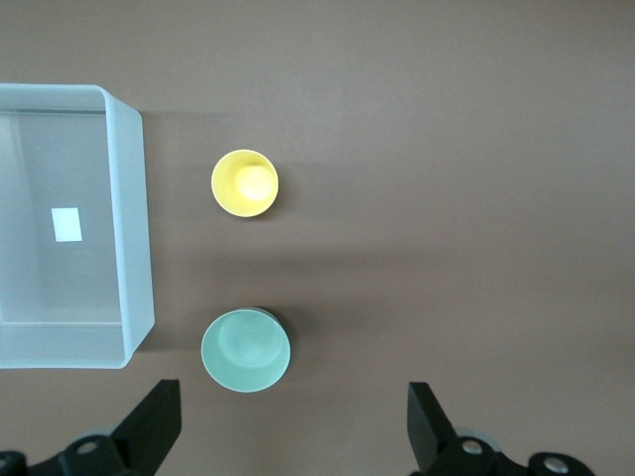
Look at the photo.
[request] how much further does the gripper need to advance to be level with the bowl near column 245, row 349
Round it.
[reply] 0.40 m
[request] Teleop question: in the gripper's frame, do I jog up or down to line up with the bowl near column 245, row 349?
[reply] Down
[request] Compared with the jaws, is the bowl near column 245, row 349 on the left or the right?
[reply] Left
